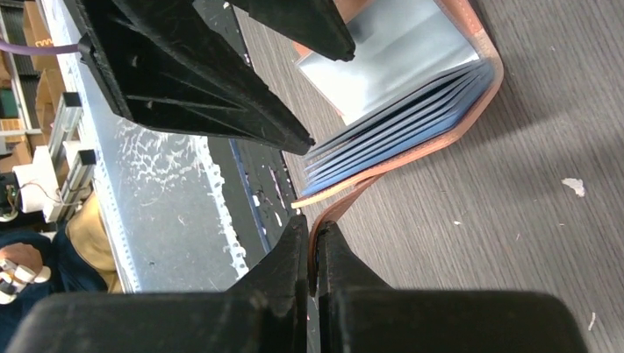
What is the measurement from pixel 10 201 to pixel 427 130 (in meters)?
1.033

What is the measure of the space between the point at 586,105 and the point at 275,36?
21.9 centimetres

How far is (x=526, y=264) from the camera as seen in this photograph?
189 mm

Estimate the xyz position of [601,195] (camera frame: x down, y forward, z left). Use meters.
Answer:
(0.008, 0.162, -0.128)

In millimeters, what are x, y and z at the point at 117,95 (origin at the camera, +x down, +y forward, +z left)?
(-31, 150, 76)

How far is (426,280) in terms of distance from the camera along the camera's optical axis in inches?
9.23

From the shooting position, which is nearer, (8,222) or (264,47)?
(264,47)

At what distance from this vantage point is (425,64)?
198mm

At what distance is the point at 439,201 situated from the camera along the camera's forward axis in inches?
8.65

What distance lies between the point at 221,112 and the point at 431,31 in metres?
0.110

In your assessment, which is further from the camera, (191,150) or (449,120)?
(191,150)

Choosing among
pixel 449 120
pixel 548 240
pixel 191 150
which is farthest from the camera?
pixel 191 150

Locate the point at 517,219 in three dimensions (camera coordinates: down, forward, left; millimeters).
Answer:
(22, 189, -105)

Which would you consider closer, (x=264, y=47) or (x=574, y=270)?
(x=574, y=270)

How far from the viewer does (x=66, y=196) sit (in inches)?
32.94

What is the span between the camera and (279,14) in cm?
19.1

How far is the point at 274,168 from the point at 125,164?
0.371 m

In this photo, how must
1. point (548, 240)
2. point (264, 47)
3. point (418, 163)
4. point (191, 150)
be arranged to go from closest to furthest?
point (548, 240), point (418, 163), point (264, 47), point (191, 150)

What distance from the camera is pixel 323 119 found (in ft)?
0.911

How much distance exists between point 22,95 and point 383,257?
3.939m

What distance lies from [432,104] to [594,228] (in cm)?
9.8

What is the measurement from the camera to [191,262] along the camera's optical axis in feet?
1.559

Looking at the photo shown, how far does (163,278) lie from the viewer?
0.554 metres
